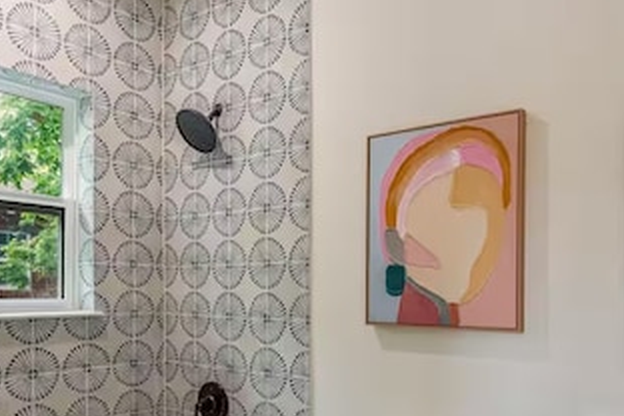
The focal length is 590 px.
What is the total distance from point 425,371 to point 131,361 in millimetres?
1304

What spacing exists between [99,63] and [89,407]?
1383 millimetres

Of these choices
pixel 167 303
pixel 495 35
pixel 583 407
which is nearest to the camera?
pixel 583 407

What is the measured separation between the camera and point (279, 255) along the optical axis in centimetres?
224

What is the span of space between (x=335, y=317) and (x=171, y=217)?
3.17 feet

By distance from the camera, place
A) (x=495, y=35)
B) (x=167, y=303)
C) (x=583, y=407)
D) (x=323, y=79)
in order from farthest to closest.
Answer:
(x=167, y=303) > (x=323, y=79) > (x=495, y=35) > (x=583, y=407)

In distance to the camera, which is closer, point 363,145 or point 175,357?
point 363,145

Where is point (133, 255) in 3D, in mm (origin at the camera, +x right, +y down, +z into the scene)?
(-756, 210, 2537)

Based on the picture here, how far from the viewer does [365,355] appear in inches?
77.7

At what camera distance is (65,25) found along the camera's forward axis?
243 cm

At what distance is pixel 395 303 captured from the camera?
1879mm

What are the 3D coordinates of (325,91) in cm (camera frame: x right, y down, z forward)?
(5, -41, 220)

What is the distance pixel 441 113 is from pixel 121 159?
4.48 feet

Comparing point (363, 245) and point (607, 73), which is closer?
point (607, 73)

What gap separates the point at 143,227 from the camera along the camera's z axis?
8.50 feet

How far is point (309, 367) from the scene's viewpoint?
6.92 ft

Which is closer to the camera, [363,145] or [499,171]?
[499,171]

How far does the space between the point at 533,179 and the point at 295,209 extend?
2.89 ft

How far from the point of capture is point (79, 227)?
2.46 metres

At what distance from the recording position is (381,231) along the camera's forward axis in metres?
1.95

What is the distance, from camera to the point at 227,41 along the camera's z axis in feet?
8.27

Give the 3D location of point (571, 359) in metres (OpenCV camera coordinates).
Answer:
(0.71, 0.42, 1.55)

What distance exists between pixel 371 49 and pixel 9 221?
1.50m
